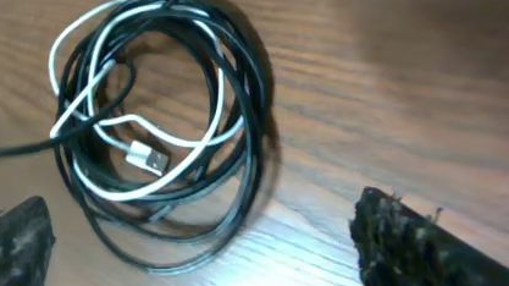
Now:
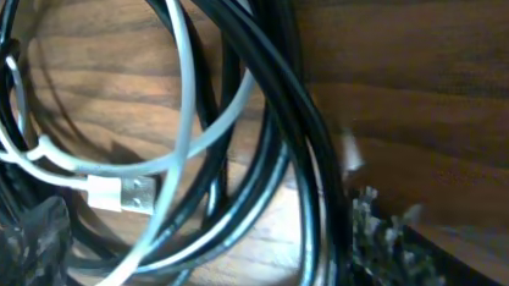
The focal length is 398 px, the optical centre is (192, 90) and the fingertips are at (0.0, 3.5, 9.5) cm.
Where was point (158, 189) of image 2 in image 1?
[168, 162]
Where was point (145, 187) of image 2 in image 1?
[162, 159]
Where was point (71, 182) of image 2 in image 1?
[119, 144]
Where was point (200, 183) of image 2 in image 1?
[194, 165]
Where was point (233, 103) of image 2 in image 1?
[228, 133]
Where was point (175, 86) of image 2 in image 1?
[199, 115]
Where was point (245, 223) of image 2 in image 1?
[208, 188]
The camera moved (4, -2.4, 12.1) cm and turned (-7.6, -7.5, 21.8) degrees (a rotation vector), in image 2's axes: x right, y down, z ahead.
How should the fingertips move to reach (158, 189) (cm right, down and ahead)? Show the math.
In image 1: (168, 162)
Lens distortion: small
With the camera's turn undone = (168, 162) rotated by (7.6, 7.5, -21.8) degrees = (237, 104)
Shift in y = 104 − 189 = -85 px
Pixels from centre = 104 − 90 = 14 px
Depth = (focal length × move down − pixels from centre × move ahead) / shift = (398 × (-2.4) − 14 × 12.1) / (-85) = (-955.2 − 169.4) / (-85) = -1124.6 / (-85) = 13.2 cm
Right of the camera = (x − centre x) × depth / focal length = (158 − 192) × 13.2 / 398 = -1.1 cm
Down from the camera = (y − centre y) × depth / focal length = (189 − 90) × 13.2 / 398 = 3.3 cm
Offset = (right, down, depth) − fingertips = (-1.1, 3.3, 13.2) − (0.0, 3.5, 9.5) = (-1.1, -0.2, 3.7) cm
Between the fingers? no
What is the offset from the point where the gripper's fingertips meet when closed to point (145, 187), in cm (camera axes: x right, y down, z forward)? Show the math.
In image 1: (162, 159)
Lens distortion: small
With the camera's turn undone = (162, 159) rotated by (7.6, 7.5, -21.8) degrees = (231, 103)
Shift in x = 231 − 145 = 86 px
Pixels from centre = 231 − 192 = 39 px
Depth = (focal length × move right − pixels from centre × move ahead) / shift = (398 × 4 − 39 × 12.1) / 86 = (1592 − 471.9) / 86 = 1120.1 / 86 = 13.0 cm
Right of the camera = (x − centre x) × depth / focal length = (145 − 192) × 13.0 / 398 = -1.5 cm
Down from the camera = (y − centre y) × depth / focal length = (187 − 90) × 13.0 / 398 = 3.2 cm
Offset = (right, down, depth) − fingertips = (-1.5, 3.2, 13.0) − (0.0, 3.5, 9.5) = (-1.5, -0.3, 3.5) cm
Between the fingers? no
